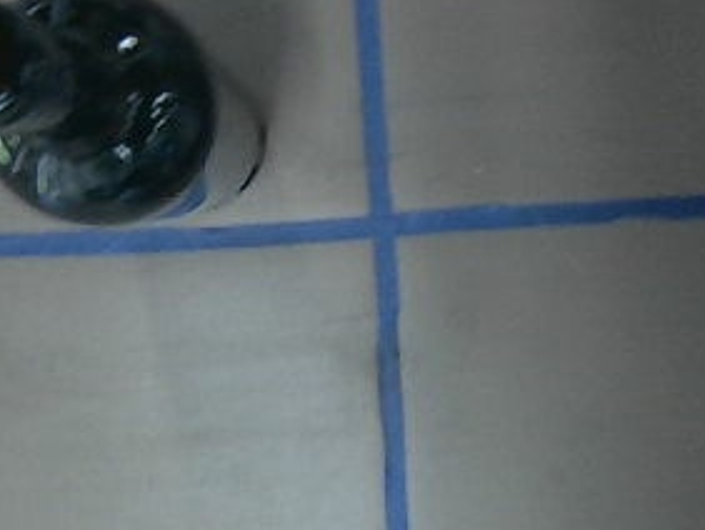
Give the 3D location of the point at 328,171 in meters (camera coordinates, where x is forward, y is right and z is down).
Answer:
(0.491, -0.010, -0.039)

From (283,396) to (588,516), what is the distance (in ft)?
0.468

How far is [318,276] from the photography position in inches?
19.43

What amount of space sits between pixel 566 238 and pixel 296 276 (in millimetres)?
115

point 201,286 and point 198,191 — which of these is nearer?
point 198,191

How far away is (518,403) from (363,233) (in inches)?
3.87

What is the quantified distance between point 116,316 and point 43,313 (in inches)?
1.23

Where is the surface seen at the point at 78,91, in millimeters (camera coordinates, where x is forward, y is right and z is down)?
(279, -64, -40)

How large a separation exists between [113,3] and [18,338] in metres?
0.210

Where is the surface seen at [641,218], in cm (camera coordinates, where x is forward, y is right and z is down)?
(48.7, 12.1, -1.9)

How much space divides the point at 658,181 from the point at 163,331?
21.8cm

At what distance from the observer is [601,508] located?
1.618 feet

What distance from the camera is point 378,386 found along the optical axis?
49.5cm

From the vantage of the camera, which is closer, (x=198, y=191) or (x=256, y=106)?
(x=198, y=191)

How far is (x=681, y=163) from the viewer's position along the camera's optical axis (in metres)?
0.485

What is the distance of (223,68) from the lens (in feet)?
1.611

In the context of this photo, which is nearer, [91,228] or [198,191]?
[198,191]

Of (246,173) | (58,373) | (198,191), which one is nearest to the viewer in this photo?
(198,191)

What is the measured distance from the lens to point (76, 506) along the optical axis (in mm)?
503

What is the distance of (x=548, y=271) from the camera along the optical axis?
48.9cm

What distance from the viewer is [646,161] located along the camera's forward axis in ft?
1.593

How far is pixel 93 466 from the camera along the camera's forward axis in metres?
0.502

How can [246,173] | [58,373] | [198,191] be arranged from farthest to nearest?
1. [58,373]
2. [246,173]
3. [198,191]
